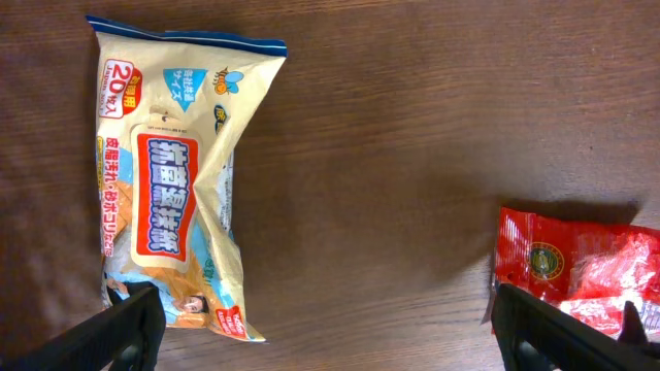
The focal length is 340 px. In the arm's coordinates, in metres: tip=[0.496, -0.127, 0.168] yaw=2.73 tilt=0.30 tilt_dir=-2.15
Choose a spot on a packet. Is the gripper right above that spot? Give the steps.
Packet: pixel (184, 80)
Spot straight below the gripper: (318, 192)
Gap right in the image ≈ -0.083 m
Gap up in the image ≈ 0.078 m
Image right, in the arm's axes = (cos(yaw), sin(yaw)) = (cos(2.73), sin(2.73)) = (-0.916, 0.400)
Image up, in the arm's axes = (-sin(yaw), cos(yaw)) = (-0.400, -0.916)
Move = gap right × image right + gap up × image up = -0.083 × (-0.916, 0.400) + 0.078 × (-0.400, -0.916) = (0.045, -0.105) m
Goal = tip + move = (0.496, -0.127) + (0.045, -0.105) = (0.541, -0.232) m
Distance to move = √(0.045² + (-0.105)²) = 0.114 m
Lined up (within 0.02 m)? 0.114 ≥ 0.02, so no
